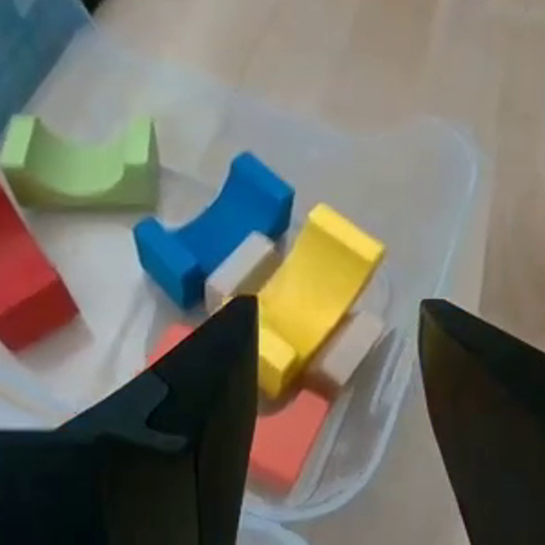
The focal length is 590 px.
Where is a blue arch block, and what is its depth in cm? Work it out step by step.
Pixel: (210, 226)
Edges: (150, 278), (278, 175)
Size in the image = √((278 − 150)² + (278 − 175)²) = 164 px
Actual size ≈ 6.6 cm
Distance from the camera = focal length × actual size ÷ size in the image = 590 × 6.6 ÷ 164 = 23.7 cm
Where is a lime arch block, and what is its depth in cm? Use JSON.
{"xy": [79, 163], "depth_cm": 26.0}
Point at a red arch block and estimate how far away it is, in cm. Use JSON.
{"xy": [2, 259], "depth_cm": 22.9}
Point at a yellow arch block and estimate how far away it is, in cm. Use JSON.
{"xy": [314, 285], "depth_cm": 21.4}
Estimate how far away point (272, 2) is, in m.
0.37
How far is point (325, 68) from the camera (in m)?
0.34
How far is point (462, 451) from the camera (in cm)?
8.5
